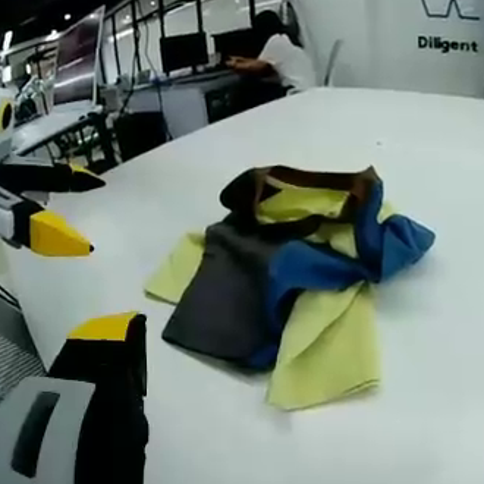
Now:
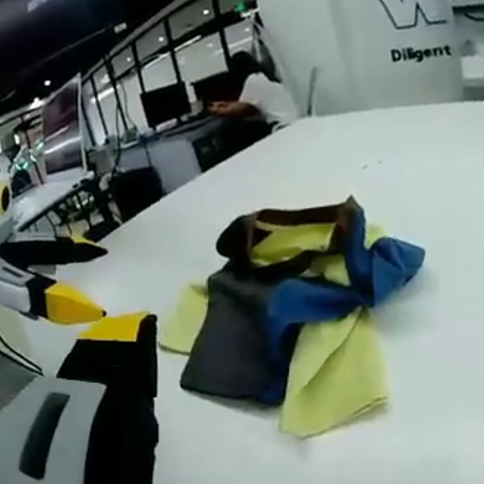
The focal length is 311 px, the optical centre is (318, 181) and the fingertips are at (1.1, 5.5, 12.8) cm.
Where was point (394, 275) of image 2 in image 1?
[404, 254]
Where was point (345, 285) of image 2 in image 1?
[351, 256]
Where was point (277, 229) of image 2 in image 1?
[288, 188]
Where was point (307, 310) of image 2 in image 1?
[310, 276]
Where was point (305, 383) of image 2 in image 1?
[298, 353]
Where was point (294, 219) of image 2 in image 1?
[307, 180]
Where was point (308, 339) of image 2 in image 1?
[306, 307]
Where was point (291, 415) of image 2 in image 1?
[280, 385]
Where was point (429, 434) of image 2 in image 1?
[418, 425]
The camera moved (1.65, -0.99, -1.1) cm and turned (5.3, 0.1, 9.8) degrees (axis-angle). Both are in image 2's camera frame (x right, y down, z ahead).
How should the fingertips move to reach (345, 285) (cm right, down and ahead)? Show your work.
Match in image 1: (351, 256)
Lens distortion: small
Corrected for the turn = (351, 256) rotated by (-5.3, -0.1, -9.8) degrees = (366, 280)
Shift in x = 366 - 345 = 21 px
Pixels from centre = 366 - 318 = 48 px
Depth = (focal length * move right - pixels from centre * move ahead) / shift = (311 * 1.65 - 48 * (-1.1)) / 21 = (513.15 - (-52.8)) / 21 = 565.95 / 21 = 27.0 cm
Right of the camera: about 2.5 cm
Down from the camera: about 9.4 cm
From the fingertips = (right, down, depth) - fingertips = (2.5, 9.4, 27.0) - (1.1, 5.5, 12.8) = (1.4, 3.9, 14.2) cm
Is that point where the fingertips would close? no
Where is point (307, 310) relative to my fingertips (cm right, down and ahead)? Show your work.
Match in image 1: (310, 276)
Lens distortion: small
Corrected for the turn = (310, 276) rotated by (-5.3, -0.1, -9.8) degrees = (329, 308)
Shift in x = 329 - 307 = 22 px
Pixels from centre = 329 - 318 = 11 px
Depth = (focal length * move right - pixels from centre * move ahead) / shift = (311 * 1.65 - 11 * (-1.1)) / 22 = (513.15 - (-12.1)) / 22 = 525.25 / 22 = 23.9 cm
Right of the camera: about -0.9 cm
Down from the camera: about 10.6 cm
From the fingertips = (right, down, depth) - fingertips = (-0.9, 10.6, 23.9) - (1.1, 5.5, 12.8) = (-2.0, 5.1, 11.1) cm
Is that point where the fingertips would close? no
